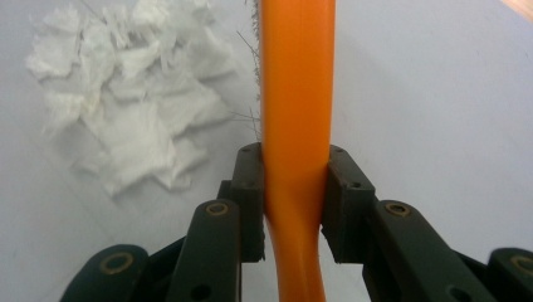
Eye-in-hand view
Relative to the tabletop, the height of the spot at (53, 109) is 0 cm.
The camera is 19 cm above the tabletop.
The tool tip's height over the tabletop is 8 cm.
